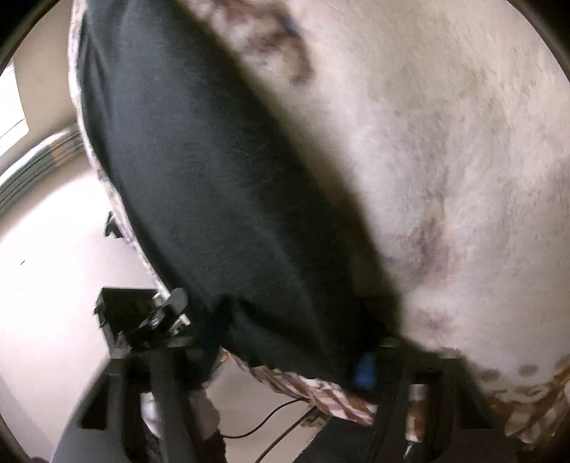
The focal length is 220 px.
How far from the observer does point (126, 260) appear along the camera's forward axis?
1.492 m

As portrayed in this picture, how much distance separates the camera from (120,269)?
1.446 meters

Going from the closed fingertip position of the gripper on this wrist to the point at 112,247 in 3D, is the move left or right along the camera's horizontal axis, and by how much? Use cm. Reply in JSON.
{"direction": "left", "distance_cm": 139.8}

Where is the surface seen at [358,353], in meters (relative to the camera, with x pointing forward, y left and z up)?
(0.089, -0.035, -0.053)

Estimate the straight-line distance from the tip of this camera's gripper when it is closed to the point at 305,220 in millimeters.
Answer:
69

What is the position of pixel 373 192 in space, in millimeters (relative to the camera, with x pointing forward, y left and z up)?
(64, -29, 15)

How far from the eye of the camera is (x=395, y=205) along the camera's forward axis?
0.062 meters

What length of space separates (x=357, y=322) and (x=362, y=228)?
4.4cm

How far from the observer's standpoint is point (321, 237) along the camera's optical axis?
0.259 feet

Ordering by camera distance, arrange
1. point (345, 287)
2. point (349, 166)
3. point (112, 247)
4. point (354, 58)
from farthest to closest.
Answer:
point (112, 247)
point (345, 287)
point (349, 166)
point (354, 58)

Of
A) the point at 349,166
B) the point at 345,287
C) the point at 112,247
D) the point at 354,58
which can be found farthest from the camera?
the point at 112,247

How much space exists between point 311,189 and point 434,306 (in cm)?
6.7

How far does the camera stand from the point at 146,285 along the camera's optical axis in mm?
1625

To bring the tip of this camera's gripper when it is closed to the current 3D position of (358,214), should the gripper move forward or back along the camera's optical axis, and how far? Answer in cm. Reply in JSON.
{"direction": "back", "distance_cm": 5.7}

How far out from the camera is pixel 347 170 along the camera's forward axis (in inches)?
2.60

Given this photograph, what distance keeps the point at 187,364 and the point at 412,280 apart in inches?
3.75

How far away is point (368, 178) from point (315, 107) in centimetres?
2.8

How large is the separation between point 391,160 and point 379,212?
1.8cm

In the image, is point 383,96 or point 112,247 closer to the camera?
point 383,96

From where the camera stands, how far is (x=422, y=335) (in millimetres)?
78

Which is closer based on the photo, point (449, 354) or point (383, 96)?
point (383, 96)

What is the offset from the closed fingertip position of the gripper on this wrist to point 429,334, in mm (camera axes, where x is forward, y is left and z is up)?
(-54, -64, -5)

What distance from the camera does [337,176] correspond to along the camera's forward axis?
0.229 feet

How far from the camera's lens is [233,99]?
66 mm

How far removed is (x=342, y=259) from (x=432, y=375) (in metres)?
0.067

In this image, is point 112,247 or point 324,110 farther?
point 112,247

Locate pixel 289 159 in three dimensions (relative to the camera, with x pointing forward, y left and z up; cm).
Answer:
(7.4, -0.2, 2.9)
